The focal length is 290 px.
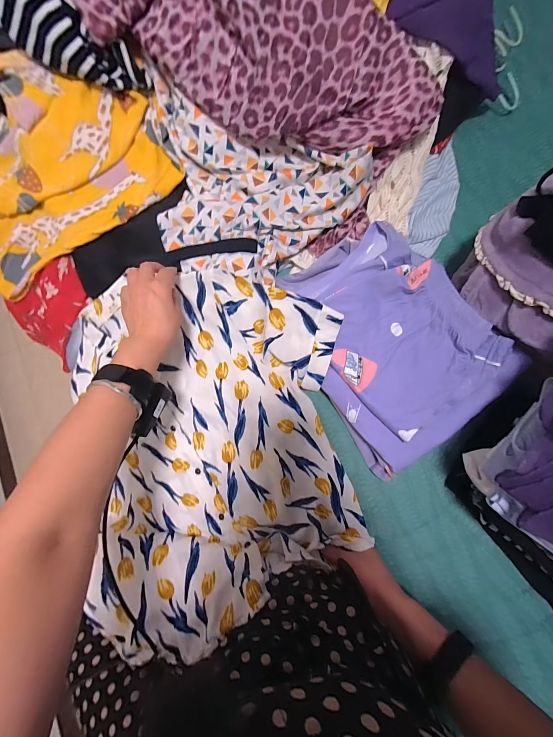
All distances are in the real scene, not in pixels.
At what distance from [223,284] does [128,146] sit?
0.267m

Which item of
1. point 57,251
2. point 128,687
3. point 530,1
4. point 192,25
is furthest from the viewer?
point 530,1

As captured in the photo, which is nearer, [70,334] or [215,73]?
[215,73]

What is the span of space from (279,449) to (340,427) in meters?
0.104

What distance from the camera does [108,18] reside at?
1.283ft

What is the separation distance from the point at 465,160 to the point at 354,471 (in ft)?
2.121

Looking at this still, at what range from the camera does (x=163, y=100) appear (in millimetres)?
445

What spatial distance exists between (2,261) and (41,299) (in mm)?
85

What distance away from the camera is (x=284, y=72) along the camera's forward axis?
401 mm

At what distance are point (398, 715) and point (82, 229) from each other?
0.693m

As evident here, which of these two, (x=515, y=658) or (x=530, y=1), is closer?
(x=515, y=658)

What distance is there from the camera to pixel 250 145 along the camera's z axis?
1.555 ft

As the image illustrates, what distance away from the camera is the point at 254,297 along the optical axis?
0.483m

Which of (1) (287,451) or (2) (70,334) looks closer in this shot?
(1) (287,451)

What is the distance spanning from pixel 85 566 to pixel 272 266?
447mm

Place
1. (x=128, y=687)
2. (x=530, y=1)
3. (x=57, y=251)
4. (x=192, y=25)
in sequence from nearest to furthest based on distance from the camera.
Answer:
(x=192, y=25) → (x=128, y=687) → (x=57, y=251) → (x=530, y=1)

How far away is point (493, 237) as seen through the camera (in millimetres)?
398

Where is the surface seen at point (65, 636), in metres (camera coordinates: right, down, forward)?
(-0.143, 0.181, 0.199)

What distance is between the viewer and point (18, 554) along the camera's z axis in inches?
7.97

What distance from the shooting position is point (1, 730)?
5.97 inches

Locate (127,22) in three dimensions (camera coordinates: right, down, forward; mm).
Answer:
(-201, -467, 397)

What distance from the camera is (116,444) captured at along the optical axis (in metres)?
0.288

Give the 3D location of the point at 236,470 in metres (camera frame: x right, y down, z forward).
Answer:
(-0.064, 0.165, 0.473)
